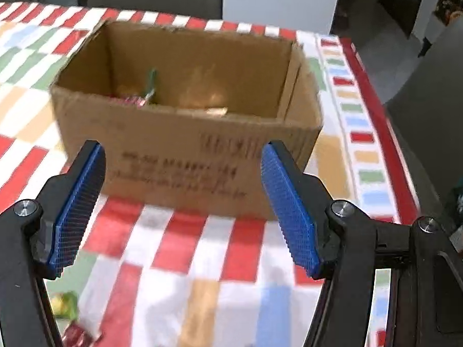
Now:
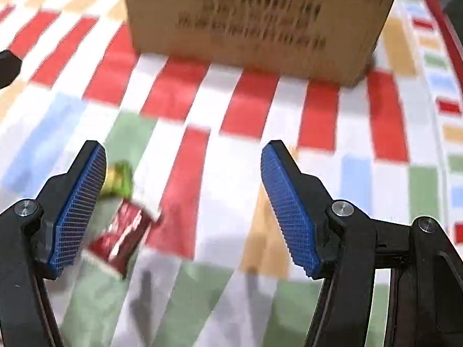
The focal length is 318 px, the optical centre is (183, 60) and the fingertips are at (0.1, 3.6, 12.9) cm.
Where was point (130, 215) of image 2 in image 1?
[76, 335]
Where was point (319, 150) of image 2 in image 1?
[240, 282]
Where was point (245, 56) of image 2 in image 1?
[174, 200]
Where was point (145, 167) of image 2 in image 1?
[87, 295]
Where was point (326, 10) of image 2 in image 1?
[242, 172]
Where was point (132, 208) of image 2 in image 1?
[77, 329]
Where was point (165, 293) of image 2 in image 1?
out of view
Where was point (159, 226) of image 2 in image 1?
[100, 343]
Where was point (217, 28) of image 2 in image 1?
[146, 181]
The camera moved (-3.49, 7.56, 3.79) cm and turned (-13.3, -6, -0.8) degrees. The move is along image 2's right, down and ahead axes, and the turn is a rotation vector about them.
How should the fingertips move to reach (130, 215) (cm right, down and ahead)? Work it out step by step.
In image 1: (76, 335)
Lens distortion: too large to triangulate
Estimated depth ~ 19.9 cm
Right of the camera ~ -3.6 cm
Down from the camera ~ 10.7 cm
From the fingertips = (right, down, depth) - fingertips = (-3.6, 10.7, 19.9) - (0.1, 3.6, 12.9) = (-3.7, 7.1, 7.0) cm
Is that point where the fingertips would close? no
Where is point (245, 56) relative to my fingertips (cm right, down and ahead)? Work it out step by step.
In image 1: (174, 200)
Lens distortion: too large to triangulate
Estimated depth ~ 29.4 cm
Right of the camera = (x - centre x) * depth / focal length = (245 - 183) * 29.4 / 318 = 5.7 cm
Down from the camera = (y - centre y) * depth / focal length = (56 - 60) * 29.4 / 318 = -0.4 cm
From the fingertips = (right, down, depth) - fingertips = (5.7, -0.4, 29.4) - (0.1, 3.6, 12.9) = (5.6, -4.0, 16.5) cm
Is that point where the fingertips would close? no
